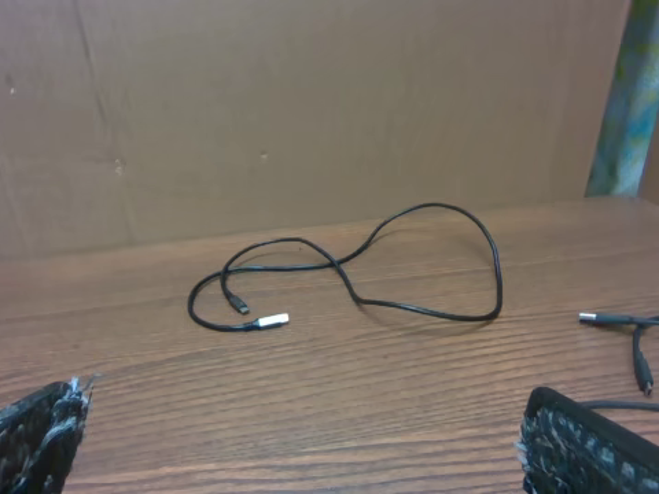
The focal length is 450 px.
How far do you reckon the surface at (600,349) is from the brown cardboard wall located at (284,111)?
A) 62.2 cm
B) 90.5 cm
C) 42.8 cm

C) 42.8 cm

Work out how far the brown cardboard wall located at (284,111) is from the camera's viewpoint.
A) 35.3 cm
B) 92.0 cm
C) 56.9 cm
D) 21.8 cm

C) 56.9 cm

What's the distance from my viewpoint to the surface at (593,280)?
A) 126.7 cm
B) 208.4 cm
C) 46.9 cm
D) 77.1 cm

C) 46.9 cm

